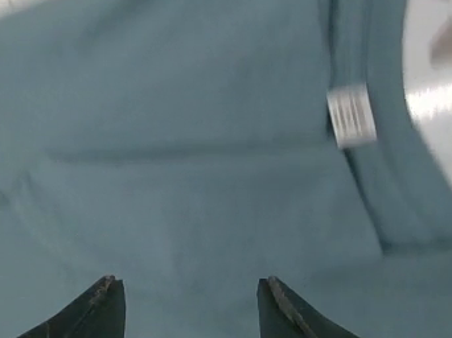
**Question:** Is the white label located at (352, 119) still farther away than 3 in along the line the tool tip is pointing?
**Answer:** yes

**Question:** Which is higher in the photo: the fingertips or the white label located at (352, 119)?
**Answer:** the white label located at (352, 119)

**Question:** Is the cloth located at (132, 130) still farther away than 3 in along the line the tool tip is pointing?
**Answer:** yes

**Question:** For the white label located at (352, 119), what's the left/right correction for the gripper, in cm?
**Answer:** right 8.5

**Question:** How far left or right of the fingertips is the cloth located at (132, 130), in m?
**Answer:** left 0.037

